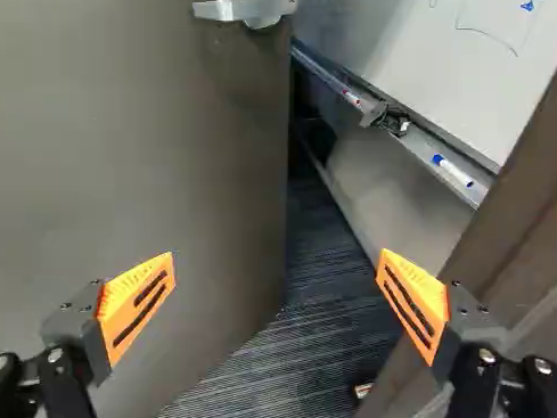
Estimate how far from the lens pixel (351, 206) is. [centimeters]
147.7 cm
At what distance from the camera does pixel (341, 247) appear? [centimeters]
135.3 cm
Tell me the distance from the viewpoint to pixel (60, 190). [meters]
0.362 m
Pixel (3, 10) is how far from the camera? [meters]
0.242 m
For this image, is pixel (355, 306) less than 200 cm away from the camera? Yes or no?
yes
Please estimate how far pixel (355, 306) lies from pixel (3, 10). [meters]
1.206 m
